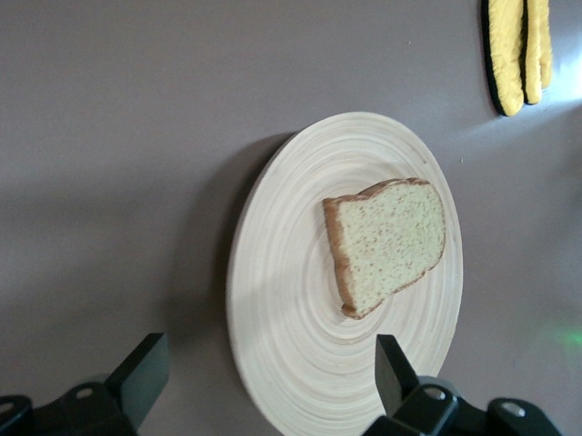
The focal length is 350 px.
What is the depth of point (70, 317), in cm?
21.4
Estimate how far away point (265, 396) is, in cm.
25.8
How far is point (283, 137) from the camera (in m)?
0.32
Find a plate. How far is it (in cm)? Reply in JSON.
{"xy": [304, 356], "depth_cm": 30.3}
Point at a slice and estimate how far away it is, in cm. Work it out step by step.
Position in the image: (385, 229)
Edge pixels: (378, 184), (399, 291)
Span in the image = √((399 − 378)² + (291 − 184)²) = 109 px
Actual span ≈ 11.1 cm
Distance = focal length × actual span ÷ span in the image = 350 × 11.1 ÷ 109 = 35.6 cm
